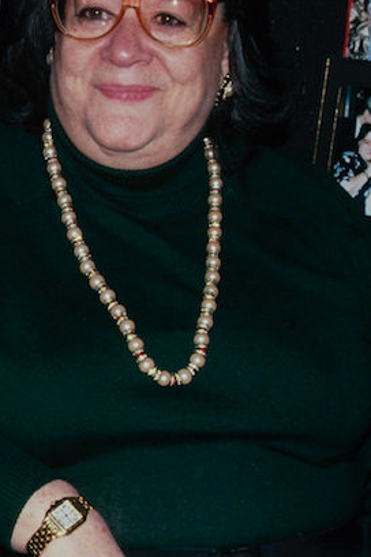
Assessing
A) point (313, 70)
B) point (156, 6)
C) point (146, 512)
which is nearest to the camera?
point (146, 512)

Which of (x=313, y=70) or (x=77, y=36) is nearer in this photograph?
(x=77, y=36)

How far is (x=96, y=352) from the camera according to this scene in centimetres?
142

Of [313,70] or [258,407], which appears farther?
[313,70]

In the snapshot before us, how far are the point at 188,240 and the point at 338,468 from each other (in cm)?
37

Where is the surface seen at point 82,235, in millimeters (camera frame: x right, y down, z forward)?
(-140, -58, 1560)

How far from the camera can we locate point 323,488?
1477mm

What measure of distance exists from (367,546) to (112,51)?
2.51 feet

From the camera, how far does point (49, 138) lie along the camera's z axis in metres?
1.64

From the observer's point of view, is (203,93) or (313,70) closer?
(203,93)

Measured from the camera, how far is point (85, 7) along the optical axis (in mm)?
1596

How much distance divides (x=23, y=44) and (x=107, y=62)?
0.78 feet

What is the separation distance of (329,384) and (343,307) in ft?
0.43

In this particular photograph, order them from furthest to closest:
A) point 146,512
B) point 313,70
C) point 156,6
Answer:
point 313,70 → point 156,6 → point 146,512

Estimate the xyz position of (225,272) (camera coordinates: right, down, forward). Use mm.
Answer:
(54, -8, 1570)

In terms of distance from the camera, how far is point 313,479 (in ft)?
4.83

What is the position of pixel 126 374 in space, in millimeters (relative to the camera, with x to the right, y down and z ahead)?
(-74, 120, 1429)

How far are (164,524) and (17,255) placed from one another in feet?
1.32

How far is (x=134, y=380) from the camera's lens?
1428 mm

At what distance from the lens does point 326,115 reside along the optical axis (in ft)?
7.98

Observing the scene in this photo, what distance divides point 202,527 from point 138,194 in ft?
1.62

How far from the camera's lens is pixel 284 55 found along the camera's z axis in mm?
2430

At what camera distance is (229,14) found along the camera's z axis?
5.58ft
